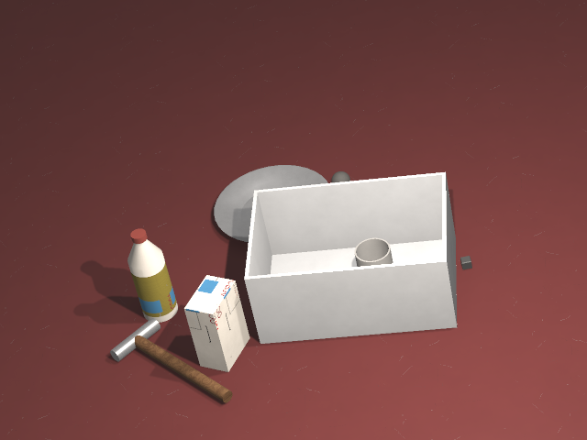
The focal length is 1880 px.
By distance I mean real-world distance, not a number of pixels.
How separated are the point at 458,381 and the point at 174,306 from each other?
2.010 feet

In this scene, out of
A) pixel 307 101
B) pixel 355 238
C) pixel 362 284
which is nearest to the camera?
pixel 362 284

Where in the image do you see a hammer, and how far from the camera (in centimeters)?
[168,359], 360.1 centimeters

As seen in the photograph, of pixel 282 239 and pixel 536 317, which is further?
pixel 282 239

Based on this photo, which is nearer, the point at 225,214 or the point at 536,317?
the point at 536,317

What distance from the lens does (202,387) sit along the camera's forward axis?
3542mm

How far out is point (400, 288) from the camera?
3511 mm

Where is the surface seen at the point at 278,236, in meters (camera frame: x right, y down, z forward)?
(-0.030, 0.034, 3.782)

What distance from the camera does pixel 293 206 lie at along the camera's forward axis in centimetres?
372.7

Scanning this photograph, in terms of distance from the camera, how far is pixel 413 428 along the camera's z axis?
11.126ft

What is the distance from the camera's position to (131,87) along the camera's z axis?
4.352m

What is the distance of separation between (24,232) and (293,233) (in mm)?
623

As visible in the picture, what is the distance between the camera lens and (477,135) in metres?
4.002

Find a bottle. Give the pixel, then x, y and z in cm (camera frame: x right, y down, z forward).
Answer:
[151, 279], at (-27.5, 11.5, 364.9)

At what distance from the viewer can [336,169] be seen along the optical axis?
13.109 feet

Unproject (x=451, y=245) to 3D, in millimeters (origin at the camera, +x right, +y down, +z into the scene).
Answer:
(306, 49, 3633)

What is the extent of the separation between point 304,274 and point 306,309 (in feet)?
0.293

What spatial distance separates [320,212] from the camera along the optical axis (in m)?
3.733

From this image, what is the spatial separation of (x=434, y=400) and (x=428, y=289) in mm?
213
